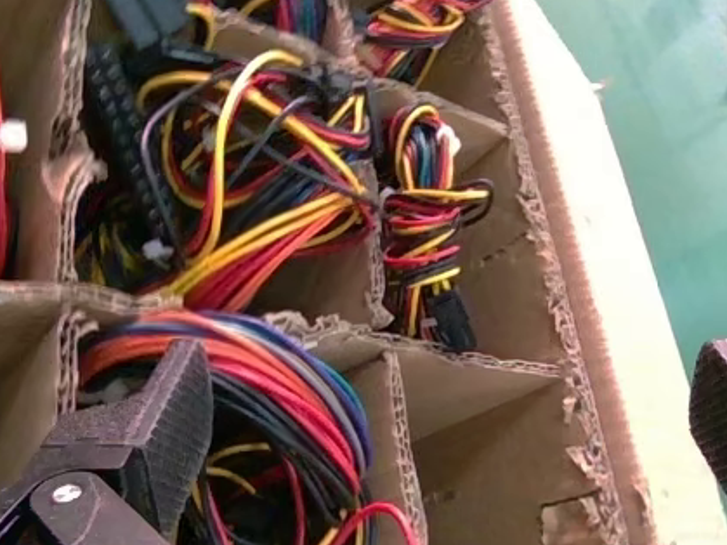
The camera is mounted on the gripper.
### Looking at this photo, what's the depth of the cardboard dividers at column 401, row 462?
Roughly 18.6 centimetres.

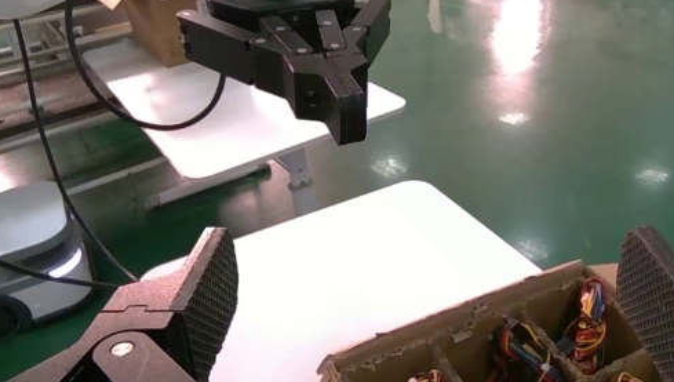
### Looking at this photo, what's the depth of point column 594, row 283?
Roughly 48.4 centimetres.

